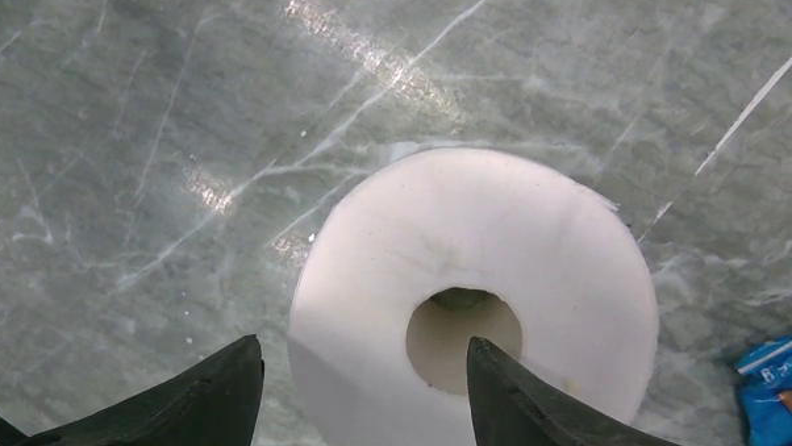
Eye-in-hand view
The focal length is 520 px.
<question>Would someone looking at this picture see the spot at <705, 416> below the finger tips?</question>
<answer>yes</answer>
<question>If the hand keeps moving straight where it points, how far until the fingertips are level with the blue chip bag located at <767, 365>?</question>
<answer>approx. 0.029 meters</answer>
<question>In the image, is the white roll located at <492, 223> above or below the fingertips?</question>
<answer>above</answer>
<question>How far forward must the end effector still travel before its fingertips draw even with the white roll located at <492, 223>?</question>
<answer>approx. 0.023 meters</answer>
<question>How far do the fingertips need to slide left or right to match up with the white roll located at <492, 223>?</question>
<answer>right: 0.036 meters</answer>
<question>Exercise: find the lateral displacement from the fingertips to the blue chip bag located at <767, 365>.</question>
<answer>right: 0.163 meters</answer>
